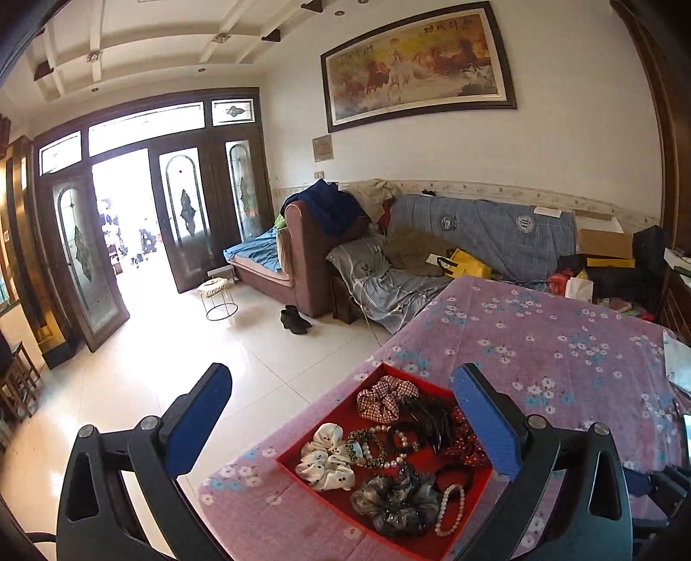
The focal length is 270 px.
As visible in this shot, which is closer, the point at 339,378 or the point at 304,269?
the point at 339,378

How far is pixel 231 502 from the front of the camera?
0.235m

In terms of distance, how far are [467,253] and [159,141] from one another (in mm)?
3566

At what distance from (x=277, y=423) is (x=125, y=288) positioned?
344.4cm

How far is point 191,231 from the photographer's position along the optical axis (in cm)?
295.3

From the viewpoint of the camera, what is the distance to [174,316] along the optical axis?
2392 mm

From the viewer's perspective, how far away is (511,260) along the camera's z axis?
1431 mm

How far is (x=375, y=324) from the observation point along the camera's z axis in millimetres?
1973

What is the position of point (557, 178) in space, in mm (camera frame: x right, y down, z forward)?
(1441, -740, 1247)

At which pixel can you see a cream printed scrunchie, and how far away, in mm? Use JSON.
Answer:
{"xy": [326, 460], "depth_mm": 282}

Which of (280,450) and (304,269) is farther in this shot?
(304,269)

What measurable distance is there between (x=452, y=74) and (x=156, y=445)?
92.19 inches

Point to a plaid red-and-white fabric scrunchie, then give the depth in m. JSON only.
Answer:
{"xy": [387, 399], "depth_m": 0.360}

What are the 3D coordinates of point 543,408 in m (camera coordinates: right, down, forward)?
(0.330, 0.199, 0.313)

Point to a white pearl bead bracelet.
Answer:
(451, 509)

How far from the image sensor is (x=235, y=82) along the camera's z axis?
267.8 centimetres

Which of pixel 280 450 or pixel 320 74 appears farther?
pixel 320 74

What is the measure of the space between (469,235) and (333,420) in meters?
1.639

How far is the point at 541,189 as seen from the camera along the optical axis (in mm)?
1367

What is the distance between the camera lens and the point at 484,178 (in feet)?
5.438

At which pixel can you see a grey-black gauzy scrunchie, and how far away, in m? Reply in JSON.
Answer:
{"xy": [397, 503], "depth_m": 0.204}
